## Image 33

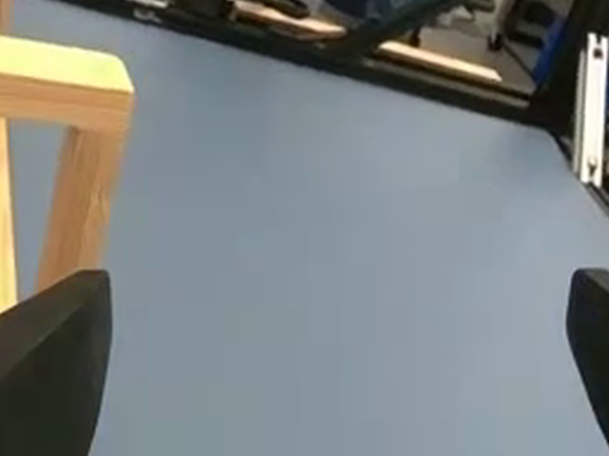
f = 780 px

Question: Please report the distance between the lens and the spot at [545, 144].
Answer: 0.747 meters

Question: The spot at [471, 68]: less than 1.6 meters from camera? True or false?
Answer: true

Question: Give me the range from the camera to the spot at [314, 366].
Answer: 0.356 meters

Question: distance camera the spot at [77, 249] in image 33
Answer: 0.160 meters

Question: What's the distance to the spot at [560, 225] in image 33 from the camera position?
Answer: 0.579 meters

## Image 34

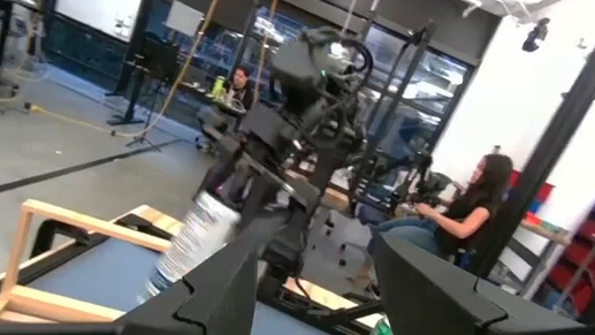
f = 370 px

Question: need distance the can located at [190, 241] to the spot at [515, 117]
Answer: 3.606 meters

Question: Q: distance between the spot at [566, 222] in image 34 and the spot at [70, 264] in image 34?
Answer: 3.321 meters

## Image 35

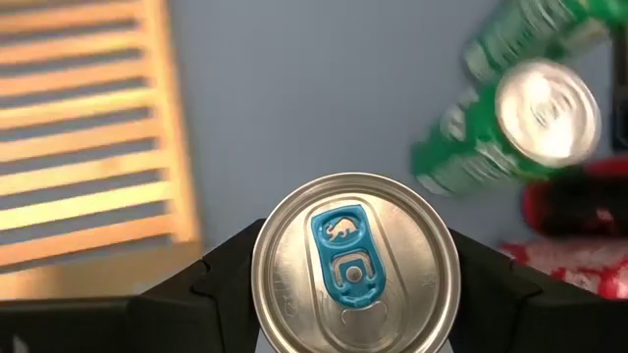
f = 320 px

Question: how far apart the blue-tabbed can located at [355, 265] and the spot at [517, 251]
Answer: 0.218 meters

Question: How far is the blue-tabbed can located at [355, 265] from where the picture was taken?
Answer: 0.082 meters

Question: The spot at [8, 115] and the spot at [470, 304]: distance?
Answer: 0.348 meters

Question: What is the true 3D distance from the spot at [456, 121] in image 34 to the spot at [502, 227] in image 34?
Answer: 3.281 meters

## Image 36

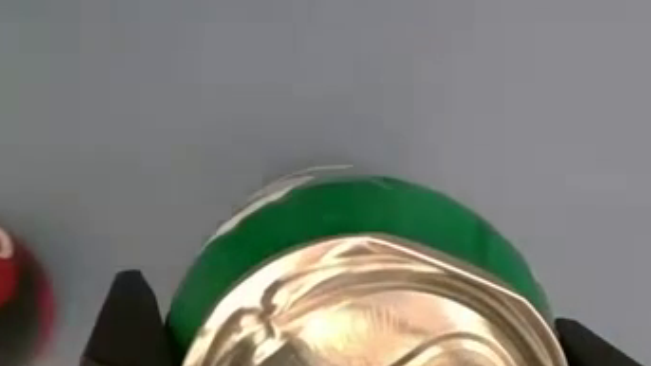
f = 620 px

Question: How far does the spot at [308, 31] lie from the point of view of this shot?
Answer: 0.225 meters

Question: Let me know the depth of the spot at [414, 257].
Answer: 0.079 meters

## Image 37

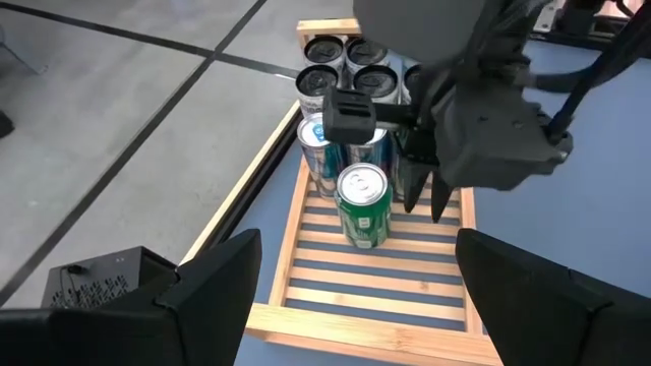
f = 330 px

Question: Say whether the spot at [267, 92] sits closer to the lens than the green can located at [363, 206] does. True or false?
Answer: false

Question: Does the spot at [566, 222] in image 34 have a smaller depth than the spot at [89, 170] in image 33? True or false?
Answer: false

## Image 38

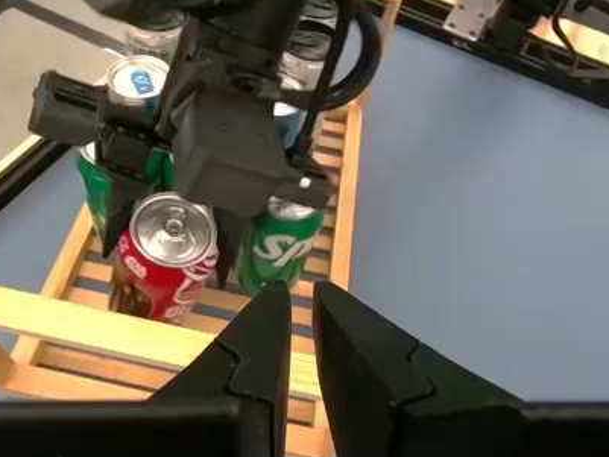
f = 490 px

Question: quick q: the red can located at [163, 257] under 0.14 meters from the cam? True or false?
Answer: false

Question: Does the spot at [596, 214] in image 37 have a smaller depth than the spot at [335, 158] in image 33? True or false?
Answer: true

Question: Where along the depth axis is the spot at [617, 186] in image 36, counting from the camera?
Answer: 0.234 meters

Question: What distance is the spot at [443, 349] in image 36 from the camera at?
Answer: 0.081 meters

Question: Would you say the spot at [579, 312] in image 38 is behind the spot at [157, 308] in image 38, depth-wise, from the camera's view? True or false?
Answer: true

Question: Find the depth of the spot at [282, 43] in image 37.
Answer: 2.096 meters

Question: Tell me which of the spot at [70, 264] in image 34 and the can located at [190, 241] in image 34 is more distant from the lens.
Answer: the spot at [70, 264] in image 34

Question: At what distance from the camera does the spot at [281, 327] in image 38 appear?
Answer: 0.082 meters

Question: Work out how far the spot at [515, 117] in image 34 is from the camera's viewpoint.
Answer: 3.359 meters

